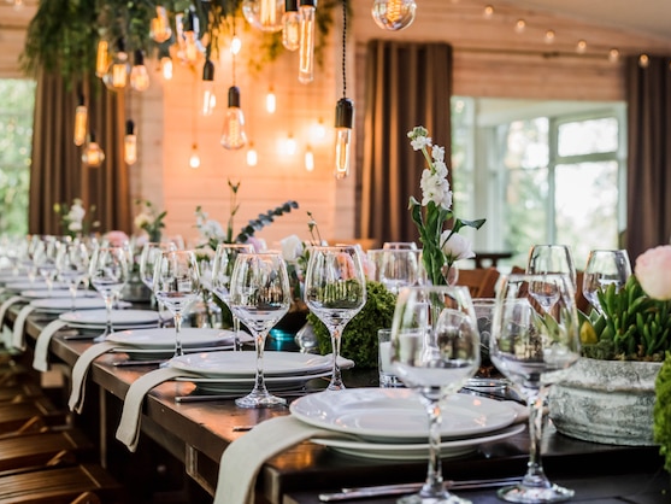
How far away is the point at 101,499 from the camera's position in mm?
2405

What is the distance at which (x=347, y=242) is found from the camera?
730cm

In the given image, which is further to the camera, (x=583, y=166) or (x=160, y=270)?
(x=583, y=166)

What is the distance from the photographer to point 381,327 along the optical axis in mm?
2181

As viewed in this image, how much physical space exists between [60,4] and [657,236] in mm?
5849

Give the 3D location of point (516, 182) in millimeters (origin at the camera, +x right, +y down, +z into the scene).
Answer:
(1936, -742, 11169)

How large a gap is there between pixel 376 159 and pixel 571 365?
800 centimetres

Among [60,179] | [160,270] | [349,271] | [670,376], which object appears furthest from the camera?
[60,179]

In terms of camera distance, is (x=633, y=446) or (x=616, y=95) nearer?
(x=633, y=446)

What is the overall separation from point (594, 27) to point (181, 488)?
7.47 meters

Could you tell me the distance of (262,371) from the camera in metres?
1.71

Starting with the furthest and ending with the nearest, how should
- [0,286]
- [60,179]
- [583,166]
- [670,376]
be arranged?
1. [583,166]
2. [60,179]
3. [0,286]
4. [670,376]

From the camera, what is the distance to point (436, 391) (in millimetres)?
1154

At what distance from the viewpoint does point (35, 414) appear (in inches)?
137

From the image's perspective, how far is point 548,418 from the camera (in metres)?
1.57

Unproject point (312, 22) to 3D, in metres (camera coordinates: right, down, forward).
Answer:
(-0.07, -0.72, 3.27)

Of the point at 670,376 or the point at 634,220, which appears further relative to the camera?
the point at 634,220

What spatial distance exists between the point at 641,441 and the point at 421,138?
30.3 inches

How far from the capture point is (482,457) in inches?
52.3

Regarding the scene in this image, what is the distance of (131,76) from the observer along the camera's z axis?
5.64 m

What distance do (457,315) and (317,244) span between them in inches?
72.8

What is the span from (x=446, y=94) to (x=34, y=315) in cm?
639

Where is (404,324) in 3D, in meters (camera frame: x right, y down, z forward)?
(0.08, 0.08, 1.16)
